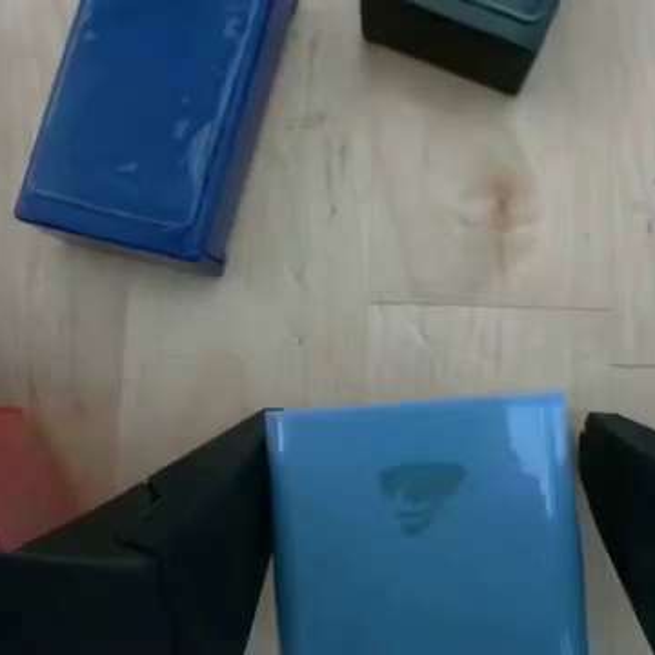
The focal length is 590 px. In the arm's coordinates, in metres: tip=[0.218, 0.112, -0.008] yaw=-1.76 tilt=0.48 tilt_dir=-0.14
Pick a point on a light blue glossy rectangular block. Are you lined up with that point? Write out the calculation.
Light blue glossy rectangular block: pixel (426, 530)
Where the gripper would land: (430, 428)
Error right in the picture ~ -0.003 m
Error up in the picture ~ -0.012 m
Picture right, in the arm's axes = (cos(yaw), sin(yaw)) = (cos(-1.76), sin(-1.76)) = (-0.188, -0.982)
Picture up, in the arm's axes = (-sin(yaw), cos(yaw)) = (0.982, -0.188)
Move = error right * picture right + error up * picture up = -0.003 * (-0.188, -0.982) + (-0.012) * (0.982, -0.188) = (-0.011, 0.005) m
Target = tip + move = (0.218, 0.112) + (-0.011, 0.005) = (0.207, 0.117) m
Distance to move = sqrt((-0.011)**2 + 0.005**2) = 0.012 m
Lined up (within 0.02 m)? 0.012 < 0.02, so yes
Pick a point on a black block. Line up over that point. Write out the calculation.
Black block: pixel (461, 39)
Where the gripper would land: (430, 428)
Error right in the picture ~ 0.006 m
Error up in the picture ~ 0.071 m
Picture right, in the arm's axes = (cos(yaw), sin(yaw)) = (cos(-1.76), sin(-1.76)) = (-0.188, -0.982)
Picture up, in the arm's axes = (-sin(yaw), cos(yaw)) = (0.982, -0.188)
Move = error right * picture right + error up * picture up = 0.006 * (-0.188, -0.982) + 0.071 * (0.982, -0.188) = (0.069, -0.019) m
Target = tip + move = (0.218, 0.112) + (0.069, -0.019) = (0.287, 0.093) m
Distance to move = sqrt(0.069**2 + (-0.019)**2) = 0.072 m
Lined up to begin with (within 0.02 m)? 0.072 >= 0.02, so no
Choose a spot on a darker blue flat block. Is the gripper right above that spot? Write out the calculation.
Darker blue flat block: pixel (162, 117)
Where the gripper would land: (430, 428)
Error right in the picture ~ -0.047 m
Error up in the picture ~ 0.053 m
Picture right, in the arm's axes = (cos(yaw), sin(yaw)) = (cos(-1.76), sin(-1.76)) = (-0.188, -0.982)
Picture up, in the arm's axes = (-sin(yaw), cos(yaw)) = (0.982, -0.188)
Move = error right * picture right + error up * picture up = -0.047 * (-0.188, -0.982) + 0.053 * (0.982, -0.188) = (0.061, 0.036) m
Target = tip + move = (0.218, 0.112) + (0.061, 0.036) = (0.279, 0.148) m
Distance to move = sqrt(0.061**2 + 0.036**2) = 0.071 m
Lined up (within 0.02 m)? 0.071 >= 0.02, so no
